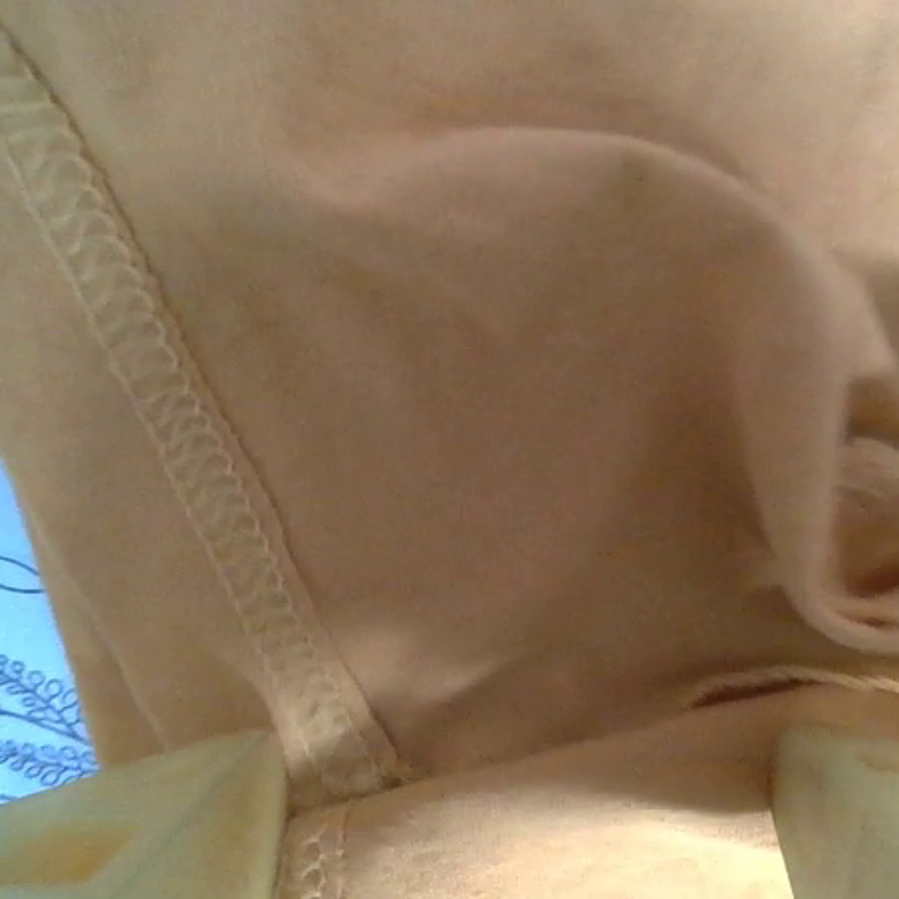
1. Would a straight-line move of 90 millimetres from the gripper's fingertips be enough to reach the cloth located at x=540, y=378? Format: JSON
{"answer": true}
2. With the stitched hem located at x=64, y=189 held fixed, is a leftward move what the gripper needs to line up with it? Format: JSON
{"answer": true}
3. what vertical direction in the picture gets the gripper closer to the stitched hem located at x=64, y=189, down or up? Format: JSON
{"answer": "up"}
